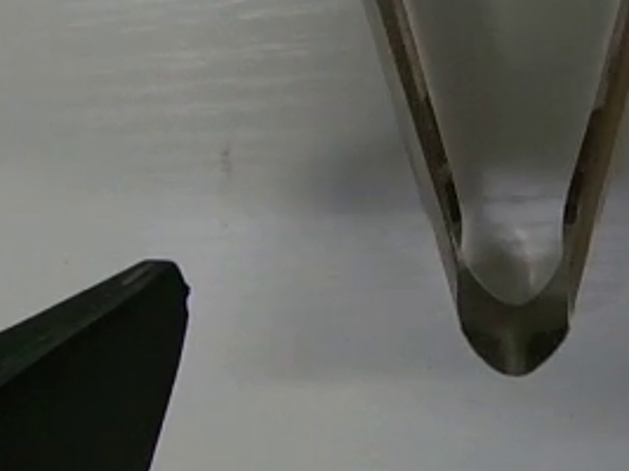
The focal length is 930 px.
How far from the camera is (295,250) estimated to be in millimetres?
193

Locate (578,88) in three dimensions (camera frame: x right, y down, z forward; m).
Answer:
(0.048, -0.027, 0.163)

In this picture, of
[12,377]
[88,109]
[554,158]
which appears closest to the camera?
[12,377]

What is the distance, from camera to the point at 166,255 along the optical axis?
202mm

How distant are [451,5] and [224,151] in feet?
0.18

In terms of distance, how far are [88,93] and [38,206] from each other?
29 mm

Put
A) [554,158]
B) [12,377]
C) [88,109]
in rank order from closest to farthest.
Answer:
[12,377], [554,158], [88,109]

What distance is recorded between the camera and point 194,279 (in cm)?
20.3

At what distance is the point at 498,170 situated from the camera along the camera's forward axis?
17.4 cm

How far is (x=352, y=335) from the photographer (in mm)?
199

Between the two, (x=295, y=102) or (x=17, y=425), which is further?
(x=295, y=102)

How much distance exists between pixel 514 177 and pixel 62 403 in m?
0.09

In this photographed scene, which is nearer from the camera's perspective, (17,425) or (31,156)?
(17,425)

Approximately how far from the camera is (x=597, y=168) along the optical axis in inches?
6.61

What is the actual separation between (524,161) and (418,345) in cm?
4.7

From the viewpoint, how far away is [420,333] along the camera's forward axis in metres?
0.19

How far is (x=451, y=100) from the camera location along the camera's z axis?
0.17m

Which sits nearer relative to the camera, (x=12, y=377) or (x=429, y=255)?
(x=12, y=377)

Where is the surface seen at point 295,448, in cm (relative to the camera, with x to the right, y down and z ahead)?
(-0.4, 4.8, 21.6)

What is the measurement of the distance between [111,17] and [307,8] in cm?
3.9

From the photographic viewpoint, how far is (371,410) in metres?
0.21

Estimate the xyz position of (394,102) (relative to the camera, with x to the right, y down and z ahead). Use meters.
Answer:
(0.015, -0.025, 0.173)

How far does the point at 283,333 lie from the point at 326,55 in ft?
0.20
